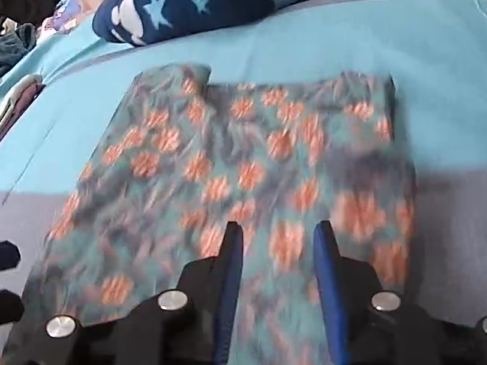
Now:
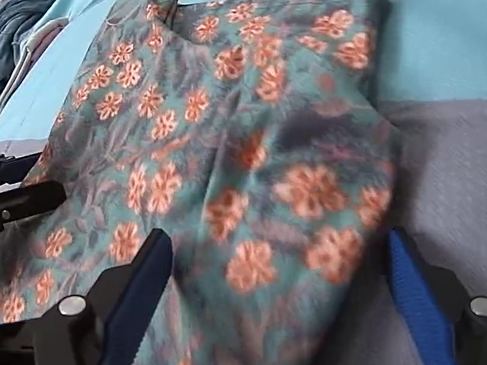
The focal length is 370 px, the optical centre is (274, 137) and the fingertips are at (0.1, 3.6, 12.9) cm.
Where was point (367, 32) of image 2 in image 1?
[386, 119]
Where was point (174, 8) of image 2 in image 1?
[206, 86]
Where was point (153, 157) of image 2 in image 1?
[225, 218]
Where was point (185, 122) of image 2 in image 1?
[239, 188]
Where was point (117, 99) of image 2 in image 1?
[154, 160]
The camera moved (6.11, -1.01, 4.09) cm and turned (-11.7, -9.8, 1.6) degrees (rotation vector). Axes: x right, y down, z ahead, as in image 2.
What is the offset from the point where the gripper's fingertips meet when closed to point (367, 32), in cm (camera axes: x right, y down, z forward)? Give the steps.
In image 1: (386, 119)
Lens distortion: small
With the camera's turn undone = (386, 119) rotated by (11.7, 9.8, -1.6) degrees = (463, 33)
Disparity in x = 463 - 367 = 96 px
Pixels from centre = 463 - 274 = 189 px
Depth = (focal length · move right - pixels from centre · move ahead) / disparity = (370 · 6.11 - 189 · 4.09) / 96 = (2260.7 - 773.01) / 96 = 1487.69 / 96 = 15.5 cm
Right of the camera ≈ 4.1 cm
Down from the camera ≈ -4.6 cm
Offset = (right, down, depth) - fingertips = (4.1, -4.6, 15.5) - (0.1, 3.6, 12.9) = (4.0, -8.2, 2.6) cm
Would closing now pinch that exact spot? no
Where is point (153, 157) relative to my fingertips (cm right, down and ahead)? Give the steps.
In image 1: (225, 218)
Lens distortion: small
With the camera's turn undone = (225, 218) rotated by (11.7, 9.8, -1.6) degrees = (290, 141)
Disparity in x = 290 - 153 = 137 px
Pixels from centre = 290 - 274 = 16 px
Depth = (focal length · move right - pixels from centre · move ahead) / disparity = (370 · 6.11 - 16 · 4.09) / 137 = (2260.7 - 65.44) / 137 = 2195.26 / 137 = 16.0 cm
Right of the camera ≈ -5.5 cm
Down from the camera ≈ 0.9 cm
Offset = (right, down, depth) - fingertips = (-5.5, 0.9, 16.0) - (0.1, 3.6, 12.9) = (-5.6, -2.7, 3.1) cm
Would closing now pinch that exact spot? no
